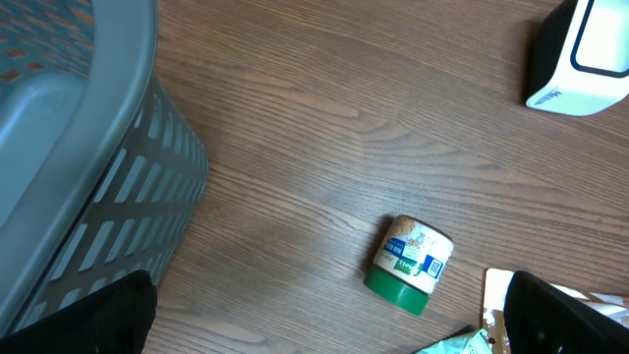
Taking the jar as the fixed target, in which direction, right or left, must the grey slatted plastic basket at column 103, row 156 travel within the frame?
A) right B) left
A)

Is the width of the jar greater than 3 in?
A) Yes B) No
B)

Tell me whether the jar needs to go down or up in the image to reach the grey slatted plastic basket at column 103, row 156.
A) up B) down
A)

Against the grey slatted plastic basket at column 103, row 156, is the jar farther from or nearer to the camera? Pick farther or closer.
A) farther B) closer
A)

